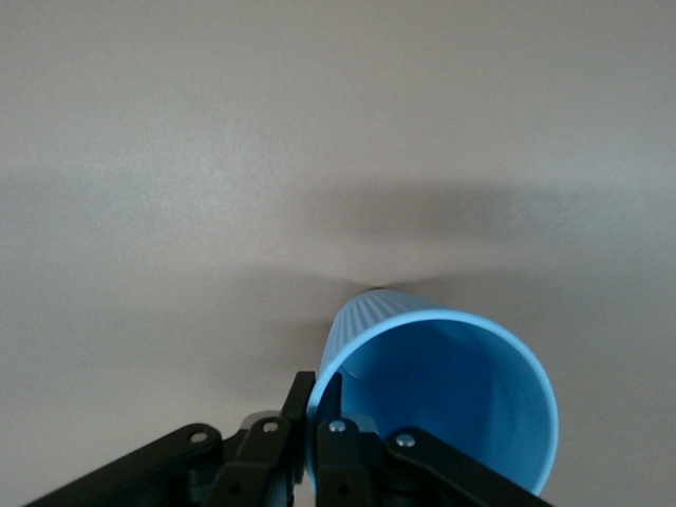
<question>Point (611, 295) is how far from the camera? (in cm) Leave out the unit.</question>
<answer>24</answer>
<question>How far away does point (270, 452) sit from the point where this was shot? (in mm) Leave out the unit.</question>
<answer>102</answer>
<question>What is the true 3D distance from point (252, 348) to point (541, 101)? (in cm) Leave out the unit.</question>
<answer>22</answer>
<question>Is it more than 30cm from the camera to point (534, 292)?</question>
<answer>No.</answer>
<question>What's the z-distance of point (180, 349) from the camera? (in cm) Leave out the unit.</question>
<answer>24</answer>
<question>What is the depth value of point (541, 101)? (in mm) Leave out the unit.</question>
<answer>223</answer>
